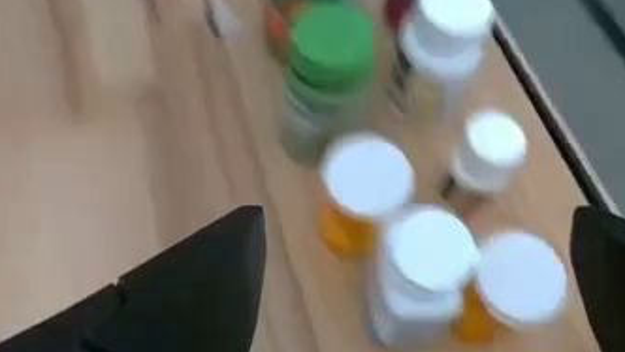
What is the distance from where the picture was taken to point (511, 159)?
31.7 centimetres

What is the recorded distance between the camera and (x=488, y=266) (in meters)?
0.288

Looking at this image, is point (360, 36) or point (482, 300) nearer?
point (482, 300)

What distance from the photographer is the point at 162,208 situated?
1.329 feet

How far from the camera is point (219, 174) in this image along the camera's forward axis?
0.420 meters

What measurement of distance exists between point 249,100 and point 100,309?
0.334 m

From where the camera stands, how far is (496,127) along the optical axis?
32.4cm

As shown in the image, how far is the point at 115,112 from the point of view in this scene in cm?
43.5

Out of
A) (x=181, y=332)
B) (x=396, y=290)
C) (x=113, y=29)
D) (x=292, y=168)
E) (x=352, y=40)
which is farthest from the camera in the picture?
(x=113, y=29)

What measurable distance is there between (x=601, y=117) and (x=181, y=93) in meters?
1.328

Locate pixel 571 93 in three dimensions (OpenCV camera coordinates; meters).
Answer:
(0.669, -0.213, 1.510)

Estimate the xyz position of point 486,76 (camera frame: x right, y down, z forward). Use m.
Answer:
(0.125, -0.072, 0.426)

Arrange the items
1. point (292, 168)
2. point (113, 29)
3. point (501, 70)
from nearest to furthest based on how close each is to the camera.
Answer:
point (292, 168) → point (501, 70) → point (113, 29)

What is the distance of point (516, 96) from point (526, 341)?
170mm

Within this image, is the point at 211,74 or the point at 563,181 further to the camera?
the point at 211,74

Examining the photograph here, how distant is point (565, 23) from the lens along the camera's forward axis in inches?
63.96

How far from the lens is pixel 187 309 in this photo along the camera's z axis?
0.241 feet

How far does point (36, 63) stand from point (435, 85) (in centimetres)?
28.6

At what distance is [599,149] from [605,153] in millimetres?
16

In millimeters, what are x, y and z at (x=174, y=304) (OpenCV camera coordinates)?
(-15, 14, 72)

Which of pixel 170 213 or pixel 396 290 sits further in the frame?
pixel 170 213

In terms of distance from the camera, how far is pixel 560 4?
1.660m
